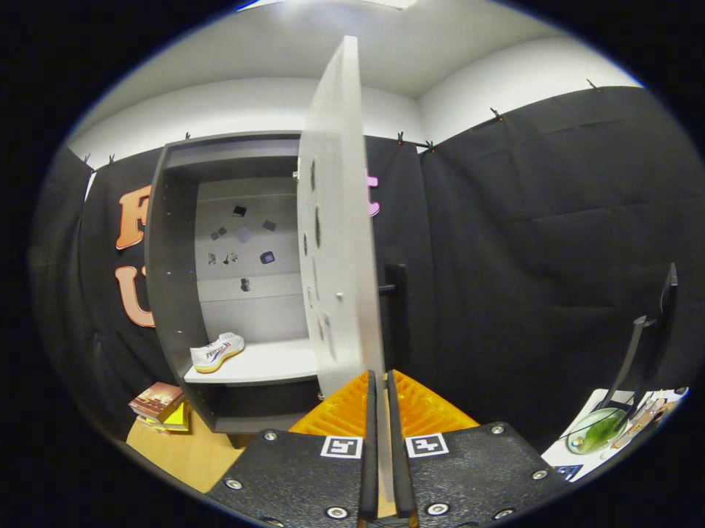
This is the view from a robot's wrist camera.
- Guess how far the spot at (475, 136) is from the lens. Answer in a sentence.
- From the lens, the spot at (475, 136) is about 82.5 cm away.
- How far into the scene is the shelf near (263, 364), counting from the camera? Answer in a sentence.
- The shelf near (263, 364) sits 49.7 cm from the camera.
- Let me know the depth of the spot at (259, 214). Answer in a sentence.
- The spot at (259, 214) has a depth from the camera of 73.4 cm.
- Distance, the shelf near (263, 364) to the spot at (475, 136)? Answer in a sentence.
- The actual distance between the shelf near (263, 364) and the spot at (475, 136) is close to 123.9 cm.
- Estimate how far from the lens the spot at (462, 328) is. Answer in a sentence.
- The depth of the spot at (462, 328) is 92.9 cm.
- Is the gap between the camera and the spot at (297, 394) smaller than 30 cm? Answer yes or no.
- no
